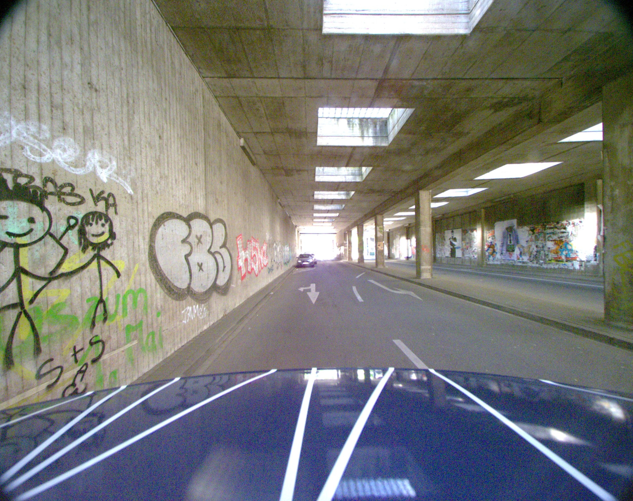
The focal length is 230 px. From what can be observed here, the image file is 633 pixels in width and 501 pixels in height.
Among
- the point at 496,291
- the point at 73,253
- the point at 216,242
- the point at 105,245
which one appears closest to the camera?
the point at 73,253

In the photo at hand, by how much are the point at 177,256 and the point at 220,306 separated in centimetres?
200

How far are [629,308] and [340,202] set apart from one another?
1291 centimetres

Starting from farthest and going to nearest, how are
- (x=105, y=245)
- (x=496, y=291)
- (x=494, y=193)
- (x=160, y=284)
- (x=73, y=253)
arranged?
(x=494, y=193) > (x=496, y=291) > (x=160, y=284) > (x=105, y=245) > (x=73, y=253)

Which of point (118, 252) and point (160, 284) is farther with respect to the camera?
point (160, 284)

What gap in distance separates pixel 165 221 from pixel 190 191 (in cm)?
97

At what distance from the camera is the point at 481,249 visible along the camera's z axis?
58.8ft

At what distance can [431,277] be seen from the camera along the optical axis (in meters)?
12.8

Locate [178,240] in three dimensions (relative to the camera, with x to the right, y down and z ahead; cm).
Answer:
(-220, -15, 360)

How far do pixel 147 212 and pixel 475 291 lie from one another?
9.30 m

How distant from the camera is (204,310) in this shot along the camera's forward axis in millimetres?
4395

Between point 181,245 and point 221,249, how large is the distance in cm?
165

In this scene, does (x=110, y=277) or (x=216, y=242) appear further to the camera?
(x=216, y=242)

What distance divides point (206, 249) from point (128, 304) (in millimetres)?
2027

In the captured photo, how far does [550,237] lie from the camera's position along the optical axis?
13.0 m

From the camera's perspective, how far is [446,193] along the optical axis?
14984 millimetres

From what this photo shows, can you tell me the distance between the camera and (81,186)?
6.96 feet

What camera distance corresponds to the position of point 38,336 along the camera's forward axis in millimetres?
1730

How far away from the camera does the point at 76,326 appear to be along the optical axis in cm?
202

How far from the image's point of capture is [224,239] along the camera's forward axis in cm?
551

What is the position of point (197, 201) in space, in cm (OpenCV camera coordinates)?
(-224, -91, 425)

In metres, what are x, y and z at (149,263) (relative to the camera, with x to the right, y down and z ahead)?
(-2.19, 0.17, 2.95)
